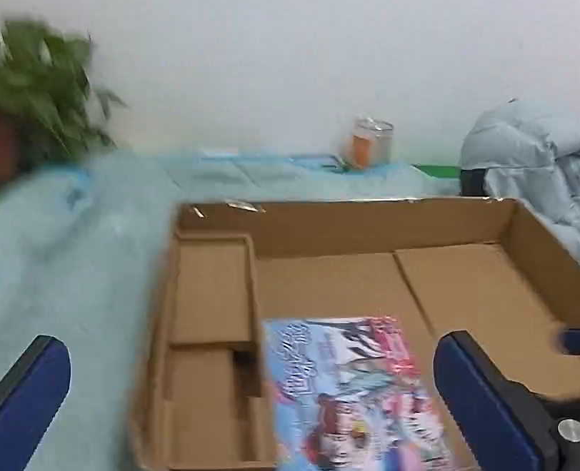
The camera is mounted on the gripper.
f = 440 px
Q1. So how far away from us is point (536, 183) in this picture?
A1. about 24.0 inches

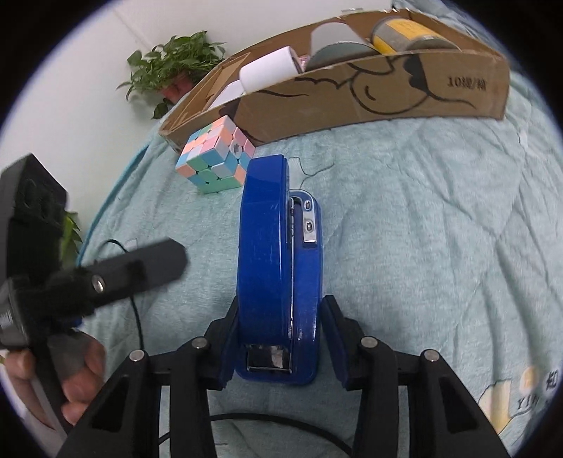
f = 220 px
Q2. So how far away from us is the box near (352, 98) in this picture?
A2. about 6.4 inches

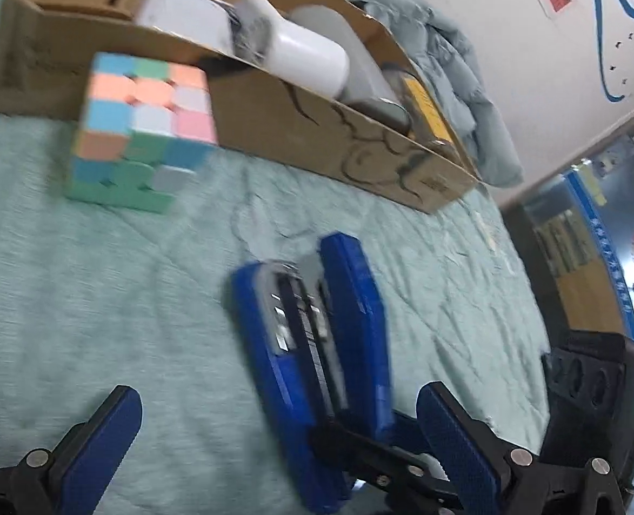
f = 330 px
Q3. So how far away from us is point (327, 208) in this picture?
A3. about 10.6 inches

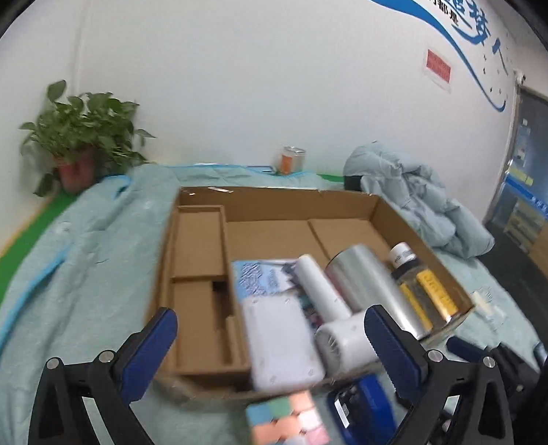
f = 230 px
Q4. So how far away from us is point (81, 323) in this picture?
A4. about 8.8 inches

